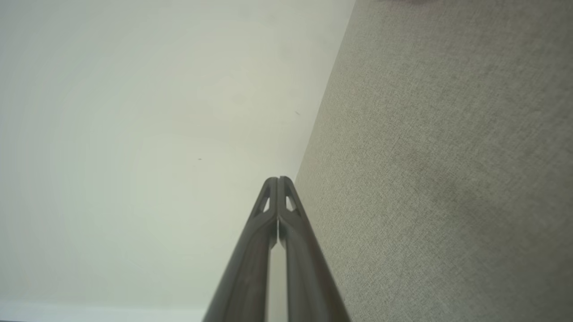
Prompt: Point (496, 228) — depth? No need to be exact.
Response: roughly 12 cm

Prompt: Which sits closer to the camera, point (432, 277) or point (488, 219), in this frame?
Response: point (488, 219)

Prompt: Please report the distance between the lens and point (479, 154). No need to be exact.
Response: roughly 13 cm

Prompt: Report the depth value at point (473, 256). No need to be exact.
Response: roughly 13 cm

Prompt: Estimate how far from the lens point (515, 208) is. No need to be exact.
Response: roughly 11 cm

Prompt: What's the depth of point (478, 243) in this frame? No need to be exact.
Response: roughly 12 cm

